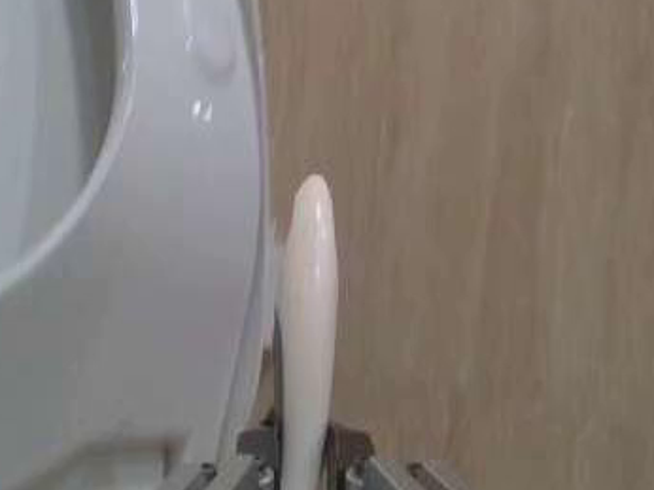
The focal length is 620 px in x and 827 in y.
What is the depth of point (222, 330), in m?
0.319
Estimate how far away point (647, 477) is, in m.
0.428
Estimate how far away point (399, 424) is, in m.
0.561
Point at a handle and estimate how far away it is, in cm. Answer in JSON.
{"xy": [307, 343], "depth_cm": 20.5}
